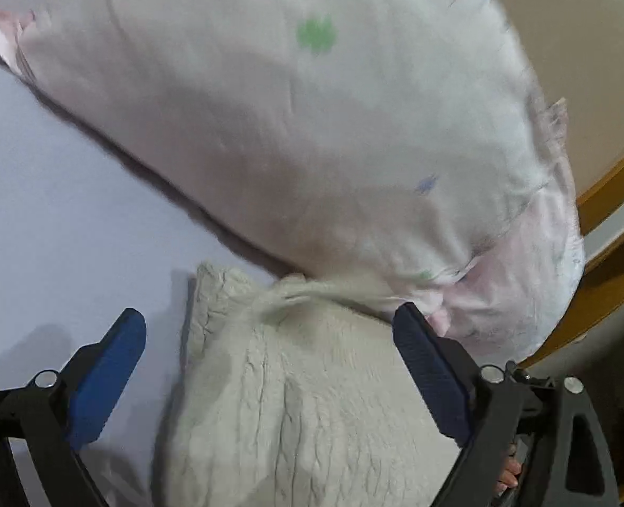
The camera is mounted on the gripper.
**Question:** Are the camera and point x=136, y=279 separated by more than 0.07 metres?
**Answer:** Yes.

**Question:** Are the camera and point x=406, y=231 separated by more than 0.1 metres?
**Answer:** Yes.

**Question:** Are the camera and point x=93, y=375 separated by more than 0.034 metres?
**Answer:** Yes.

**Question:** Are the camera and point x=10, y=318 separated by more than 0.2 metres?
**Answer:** No.

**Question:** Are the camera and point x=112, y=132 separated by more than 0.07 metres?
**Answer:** Yes.

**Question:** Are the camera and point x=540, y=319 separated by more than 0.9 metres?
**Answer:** No.

